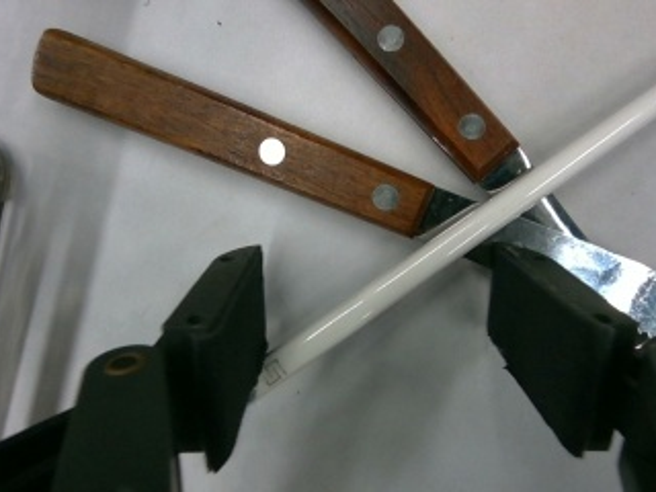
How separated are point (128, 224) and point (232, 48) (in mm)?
51

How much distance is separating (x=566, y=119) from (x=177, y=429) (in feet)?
0.342

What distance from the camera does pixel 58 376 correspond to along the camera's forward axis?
0.116 meters

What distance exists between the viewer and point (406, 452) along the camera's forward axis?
11.0 centimetres

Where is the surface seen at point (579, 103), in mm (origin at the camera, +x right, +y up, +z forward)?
(60, 34, 103)

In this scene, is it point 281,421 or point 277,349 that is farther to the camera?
point 281,421

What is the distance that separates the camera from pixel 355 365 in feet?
0.360

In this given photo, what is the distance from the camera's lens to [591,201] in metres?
0.103

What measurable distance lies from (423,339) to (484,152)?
4.6cm

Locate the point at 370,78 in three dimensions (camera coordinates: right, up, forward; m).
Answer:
(0.010, 0.040, 0.107)

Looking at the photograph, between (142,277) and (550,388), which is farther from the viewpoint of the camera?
(142,277)

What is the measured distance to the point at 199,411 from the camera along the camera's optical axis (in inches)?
2.60

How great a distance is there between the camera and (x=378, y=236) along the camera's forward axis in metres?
0.108

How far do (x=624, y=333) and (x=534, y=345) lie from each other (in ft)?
0.056

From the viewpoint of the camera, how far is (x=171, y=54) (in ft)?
0.362

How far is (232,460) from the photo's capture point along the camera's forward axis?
0.372 ft

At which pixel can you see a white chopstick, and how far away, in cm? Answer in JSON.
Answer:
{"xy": [484, 220], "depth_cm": 9.5}

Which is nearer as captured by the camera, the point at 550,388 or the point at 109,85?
the point at 550,388
